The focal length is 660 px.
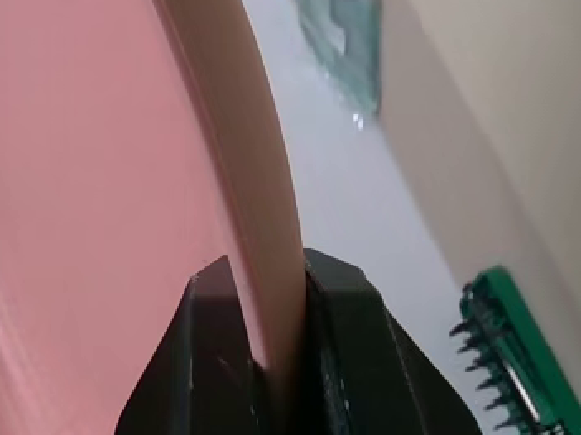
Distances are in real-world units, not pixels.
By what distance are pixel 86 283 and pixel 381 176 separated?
1.650ft

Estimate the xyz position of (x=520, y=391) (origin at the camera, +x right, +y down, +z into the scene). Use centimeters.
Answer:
(16.7, 12.8, 49.9)

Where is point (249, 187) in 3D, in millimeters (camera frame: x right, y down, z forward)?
(-4, -3, 69)

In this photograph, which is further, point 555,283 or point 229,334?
point 555,283

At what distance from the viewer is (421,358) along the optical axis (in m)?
0.07

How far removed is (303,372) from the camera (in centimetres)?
7.5

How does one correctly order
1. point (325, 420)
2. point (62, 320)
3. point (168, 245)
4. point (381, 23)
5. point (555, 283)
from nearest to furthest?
point (325, 420) → point (168, 245) → point (62, 320) → point (555, 283) → point (381, 23)

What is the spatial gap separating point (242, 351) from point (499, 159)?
0.41m

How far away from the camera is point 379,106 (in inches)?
25.71

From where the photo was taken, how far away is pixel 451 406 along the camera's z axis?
0.07 meters

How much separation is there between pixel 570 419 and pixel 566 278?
0.364 feet

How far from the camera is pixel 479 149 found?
18.73 inches

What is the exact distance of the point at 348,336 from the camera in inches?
2.82

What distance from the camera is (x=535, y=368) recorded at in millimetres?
480

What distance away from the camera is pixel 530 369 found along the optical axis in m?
0.49

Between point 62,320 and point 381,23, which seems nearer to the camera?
point 62,320

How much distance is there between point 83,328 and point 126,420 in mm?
116

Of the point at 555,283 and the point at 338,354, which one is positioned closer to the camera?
the point at 338,354

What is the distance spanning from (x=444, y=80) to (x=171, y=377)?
1.480 ft

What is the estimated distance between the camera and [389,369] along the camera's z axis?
0.228ft

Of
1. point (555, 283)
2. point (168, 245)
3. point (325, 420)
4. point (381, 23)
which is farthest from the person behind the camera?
point (381, 23)

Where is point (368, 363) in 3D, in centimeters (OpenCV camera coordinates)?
(0.8, 1.5, 6.9)
